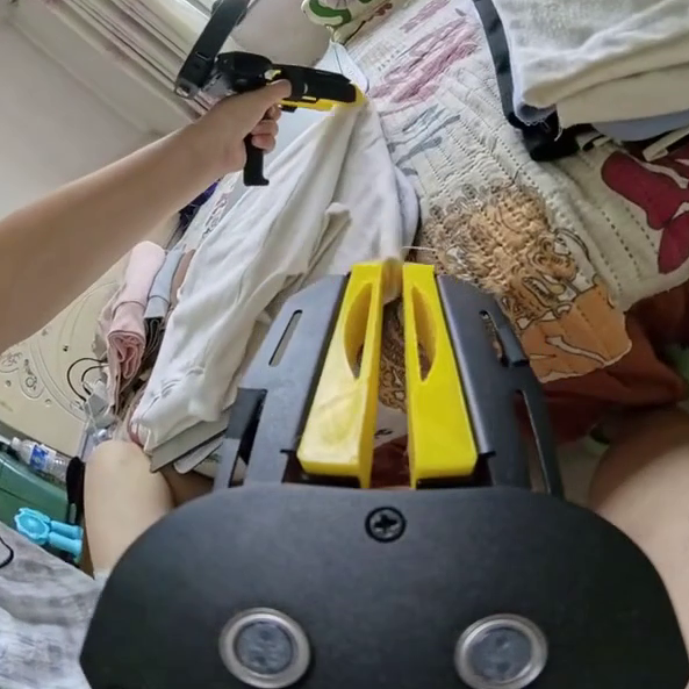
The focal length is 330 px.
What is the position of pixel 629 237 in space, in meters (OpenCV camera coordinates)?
(0.159, -0.052, 0.132)

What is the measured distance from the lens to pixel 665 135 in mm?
98

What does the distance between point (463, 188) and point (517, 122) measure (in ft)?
0.210

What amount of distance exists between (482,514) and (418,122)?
1.252ft

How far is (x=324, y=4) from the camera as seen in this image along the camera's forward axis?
86.3cm

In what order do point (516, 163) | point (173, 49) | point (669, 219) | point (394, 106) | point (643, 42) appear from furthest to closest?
point (173, 49) > point (394, 106) > point (516, 163) > point (669, 219) > point (643, 42)

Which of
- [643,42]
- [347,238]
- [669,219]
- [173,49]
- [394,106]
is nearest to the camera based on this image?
[643,42]

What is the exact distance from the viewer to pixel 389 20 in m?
0.660

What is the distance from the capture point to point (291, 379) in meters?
0.082

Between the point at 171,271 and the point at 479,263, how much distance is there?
92.3 centimetres

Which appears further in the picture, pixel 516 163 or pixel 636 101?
pixel 516 163

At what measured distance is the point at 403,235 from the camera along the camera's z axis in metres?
0.219

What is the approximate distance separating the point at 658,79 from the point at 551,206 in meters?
0.097

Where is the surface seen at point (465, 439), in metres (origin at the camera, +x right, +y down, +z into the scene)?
(0.025, 0.021, 0.067)

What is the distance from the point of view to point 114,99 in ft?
5.568

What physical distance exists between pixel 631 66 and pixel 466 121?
168 mm

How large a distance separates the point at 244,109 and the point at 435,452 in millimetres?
346

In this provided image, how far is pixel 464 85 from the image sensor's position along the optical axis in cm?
24.7

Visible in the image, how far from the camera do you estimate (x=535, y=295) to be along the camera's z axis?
0.563ft

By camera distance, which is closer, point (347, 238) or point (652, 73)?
point (652, 73)

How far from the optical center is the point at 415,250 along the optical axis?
0.744 feet

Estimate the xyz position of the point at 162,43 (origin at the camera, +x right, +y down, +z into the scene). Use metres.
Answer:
(-1.282, -1.799, 1.342)

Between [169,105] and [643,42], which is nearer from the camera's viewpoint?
[643,42]
